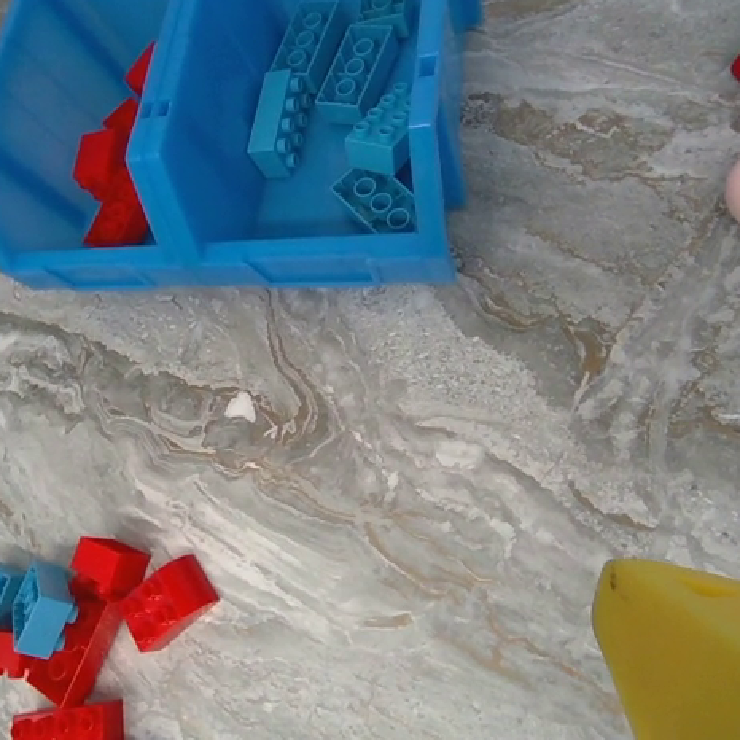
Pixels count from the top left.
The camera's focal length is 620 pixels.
1. The red lego at pixel (171, 600) or the light blue lego at pixel (368, 54), farther from camera?
light blue lego
2. For a 2 centimeters opening, is the red lego at pixel (171, 600) narrow enough?
No.
3. Give the true size of the light blue lego at pixel (368, 54) along its longest axis. Measure in cm. Leave out the unit.
6.9
4. Length of the straight line joining the light blue lego at pixel (368, 54) and the bright blue shallow plastic tray at pixel (226, 226) in cm? Leave out the unit.
14.7
